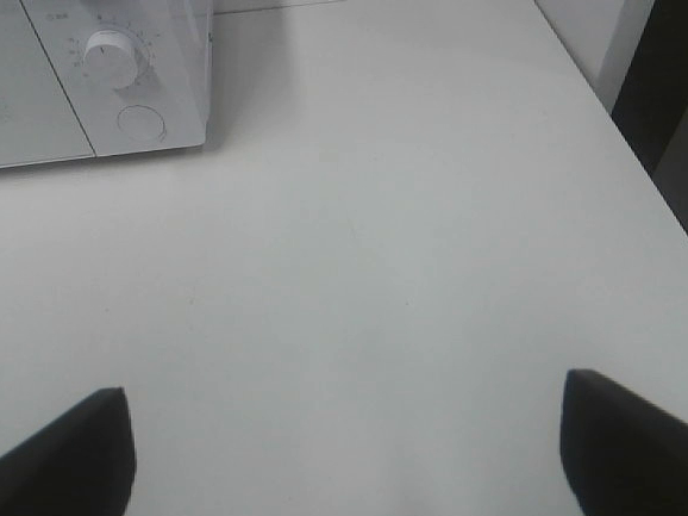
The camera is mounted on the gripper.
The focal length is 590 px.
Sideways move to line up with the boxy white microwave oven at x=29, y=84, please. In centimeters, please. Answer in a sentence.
It comes to 21.8cm left.
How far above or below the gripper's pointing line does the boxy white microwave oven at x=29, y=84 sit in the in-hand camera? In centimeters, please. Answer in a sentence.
Jog 3.9cm up.
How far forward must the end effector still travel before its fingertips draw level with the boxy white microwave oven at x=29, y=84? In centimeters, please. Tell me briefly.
Roughly 36.2cm.
